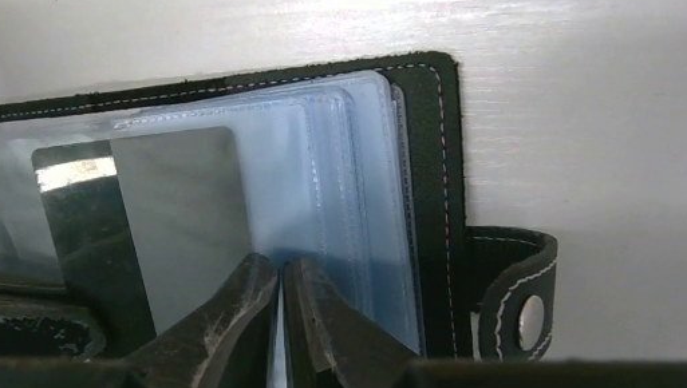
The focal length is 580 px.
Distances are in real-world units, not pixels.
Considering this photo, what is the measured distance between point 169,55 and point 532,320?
0.376 ft

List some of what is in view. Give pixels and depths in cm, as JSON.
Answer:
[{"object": "card holder", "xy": [356, 175], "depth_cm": 13.7}]

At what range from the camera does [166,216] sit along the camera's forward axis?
154 mm

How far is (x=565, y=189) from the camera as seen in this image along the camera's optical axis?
0.13 meters

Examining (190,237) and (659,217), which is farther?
(190,237)

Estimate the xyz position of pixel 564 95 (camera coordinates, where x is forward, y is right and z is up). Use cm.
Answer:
(12.6, 4.6, 2.1)

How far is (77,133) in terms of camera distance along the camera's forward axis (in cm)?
16.3

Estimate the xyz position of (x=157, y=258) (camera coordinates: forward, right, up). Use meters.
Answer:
(0.158, -0.052, -0.018)

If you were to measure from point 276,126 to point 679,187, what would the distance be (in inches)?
3.42

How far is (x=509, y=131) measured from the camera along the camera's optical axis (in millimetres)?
131

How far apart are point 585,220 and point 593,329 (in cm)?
2.6

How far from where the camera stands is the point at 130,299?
0.538ft

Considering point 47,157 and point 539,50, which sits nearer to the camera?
point 539,50

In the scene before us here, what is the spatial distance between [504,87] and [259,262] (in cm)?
6.8

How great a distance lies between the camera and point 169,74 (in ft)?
0.52

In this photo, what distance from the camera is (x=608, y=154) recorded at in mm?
125

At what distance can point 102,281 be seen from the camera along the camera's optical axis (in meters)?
0.17
